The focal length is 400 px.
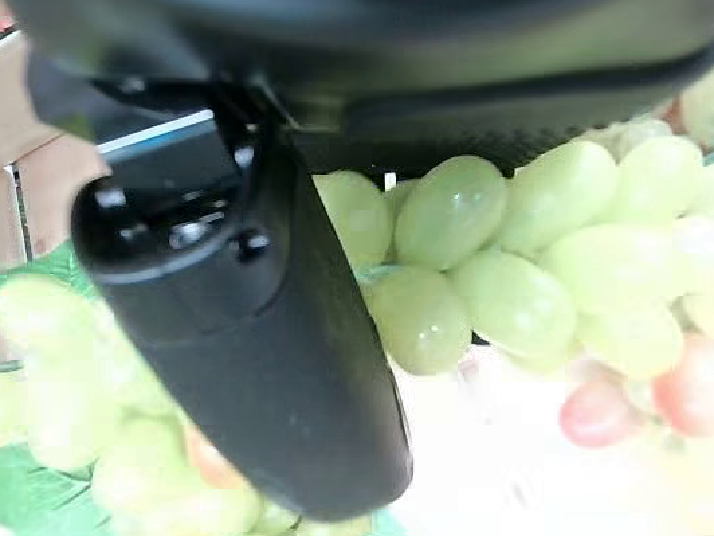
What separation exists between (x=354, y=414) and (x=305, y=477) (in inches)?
0.66

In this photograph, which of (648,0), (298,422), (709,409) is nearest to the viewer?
(648,0)

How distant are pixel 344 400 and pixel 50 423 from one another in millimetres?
86

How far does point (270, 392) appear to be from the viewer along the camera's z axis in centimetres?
6.6

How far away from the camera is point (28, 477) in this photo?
14.2 centimetres

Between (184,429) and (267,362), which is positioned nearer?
(267,362)

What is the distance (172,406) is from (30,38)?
0.09 m

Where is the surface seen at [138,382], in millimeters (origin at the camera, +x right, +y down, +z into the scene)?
(-57, 30, 105)

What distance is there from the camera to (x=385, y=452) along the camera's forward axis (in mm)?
84

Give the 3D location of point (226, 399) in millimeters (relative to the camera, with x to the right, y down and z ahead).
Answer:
(-21, 21, 66)

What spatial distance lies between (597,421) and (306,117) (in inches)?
5.02

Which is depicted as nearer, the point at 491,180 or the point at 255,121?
the point at 255,121

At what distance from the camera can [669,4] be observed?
0.05 metres

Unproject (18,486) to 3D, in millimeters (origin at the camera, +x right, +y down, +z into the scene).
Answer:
(-121, 78, 143)

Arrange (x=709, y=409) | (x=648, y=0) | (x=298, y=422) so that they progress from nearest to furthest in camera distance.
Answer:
(x=648, y=0)
(x=298, y=422)
(x=709, y=409)

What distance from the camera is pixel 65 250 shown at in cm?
12.7

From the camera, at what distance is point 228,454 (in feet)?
0.24

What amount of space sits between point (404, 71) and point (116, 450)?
118 mm

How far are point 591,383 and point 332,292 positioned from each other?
0.11 meters

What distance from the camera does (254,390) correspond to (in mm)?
65

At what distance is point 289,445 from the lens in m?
0.07

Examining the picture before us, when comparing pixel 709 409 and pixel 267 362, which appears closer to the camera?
pixel 267 362

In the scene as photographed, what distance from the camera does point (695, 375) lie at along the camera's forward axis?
0.10m
